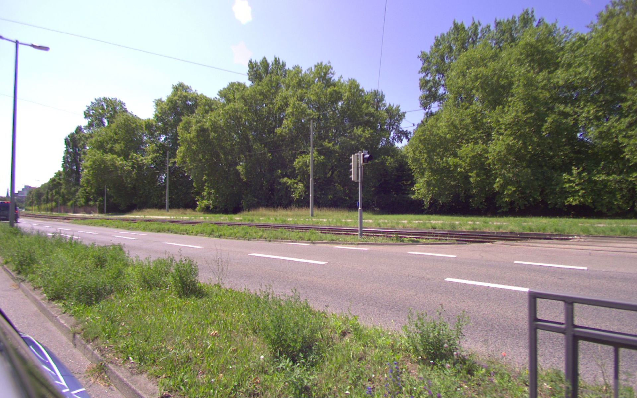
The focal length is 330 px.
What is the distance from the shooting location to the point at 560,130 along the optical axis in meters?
30.8

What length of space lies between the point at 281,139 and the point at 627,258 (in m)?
43.2

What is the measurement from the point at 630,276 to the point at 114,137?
3102 inches

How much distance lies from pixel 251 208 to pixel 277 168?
798cm

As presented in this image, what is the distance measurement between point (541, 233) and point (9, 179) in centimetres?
2413

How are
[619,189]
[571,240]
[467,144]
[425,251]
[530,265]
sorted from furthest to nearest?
1. [467,144]
2. [619,189]
3. [571,240]
4. [425,251]
5. [530,265]

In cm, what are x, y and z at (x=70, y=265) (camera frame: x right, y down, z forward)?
(-544, 147, 740)

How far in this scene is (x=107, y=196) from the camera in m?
73.7

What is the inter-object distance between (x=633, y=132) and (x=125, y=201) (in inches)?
2934

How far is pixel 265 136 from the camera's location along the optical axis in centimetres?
5325

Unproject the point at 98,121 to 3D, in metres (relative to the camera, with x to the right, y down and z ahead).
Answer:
(-47.09, -16.13, 72.32)

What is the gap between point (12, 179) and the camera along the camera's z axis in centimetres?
1447

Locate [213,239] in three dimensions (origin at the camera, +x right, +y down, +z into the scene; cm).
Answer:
(-529, 215, 1754)

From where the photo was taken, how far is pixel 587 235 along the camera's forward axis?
48.1 ft

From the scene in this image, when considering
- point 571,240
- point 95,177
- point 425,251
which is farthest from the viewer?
point 95,177

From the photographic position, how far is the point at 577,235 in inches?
586

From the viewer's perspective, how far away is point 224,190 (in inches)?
1908

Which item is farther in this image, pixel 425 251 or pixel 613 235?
pixel 613 235

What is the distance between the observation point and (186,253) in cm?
1138

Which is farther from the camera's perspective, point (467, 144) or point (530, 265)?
point (467, 144)

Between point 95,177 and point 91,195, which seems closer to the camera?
point 95,177

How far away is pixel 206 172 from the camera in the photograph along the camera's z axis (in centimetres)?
4835

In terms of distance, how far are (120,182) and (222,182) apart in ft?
87.9
